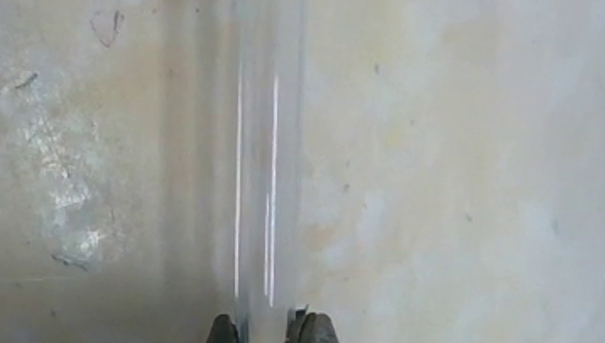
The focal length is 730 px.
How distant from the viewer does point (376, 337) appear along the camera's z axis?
0.18 meters

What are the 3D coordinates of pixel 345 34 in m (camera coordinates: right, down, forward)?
(0.009, -0.030, 0.168)

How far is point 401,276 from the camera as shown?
188 millimetres

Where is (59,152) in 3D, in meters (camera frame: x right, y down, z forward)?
(-0.043, -0.003, 0.127)

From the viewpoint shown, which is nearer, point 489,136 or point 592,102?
point 489,136

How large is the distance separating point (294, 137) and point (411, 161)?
3.9 cm

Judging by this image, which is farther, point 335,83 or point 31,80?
point 335,83

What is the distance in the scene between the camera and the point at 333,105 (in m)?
0.17

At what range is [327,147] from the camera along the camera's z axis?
167 mm

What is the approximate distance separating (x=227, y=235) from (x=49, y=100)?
4.6 centimetres

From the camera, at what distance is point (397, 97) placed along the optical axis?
7.09 inches

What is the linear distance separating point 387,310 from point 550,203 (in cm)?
7.4

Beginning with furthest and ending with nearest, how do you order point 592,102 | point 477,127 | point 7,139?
point 592,102
point 477,127
point 7,139

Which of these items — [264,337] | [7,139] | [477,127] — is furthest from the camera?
[477,127]

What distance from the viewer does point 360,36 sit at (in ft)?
0.56

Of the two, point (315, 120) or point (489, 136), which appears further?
point (489, 136)

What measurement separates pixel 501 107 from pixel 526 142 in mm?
16

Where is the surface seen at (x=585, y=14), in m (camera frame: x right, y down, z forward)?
(0.086, -0.047, 0.230)

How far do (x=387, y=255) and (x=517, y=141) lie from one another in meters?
0.06

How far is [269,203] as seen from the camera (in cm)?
15.8

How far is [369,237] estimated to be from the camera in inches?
7.02

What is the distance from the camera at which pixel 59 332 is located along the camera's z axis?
129 mm

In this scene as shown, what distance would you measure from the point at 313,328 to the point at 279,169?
0.121 feet
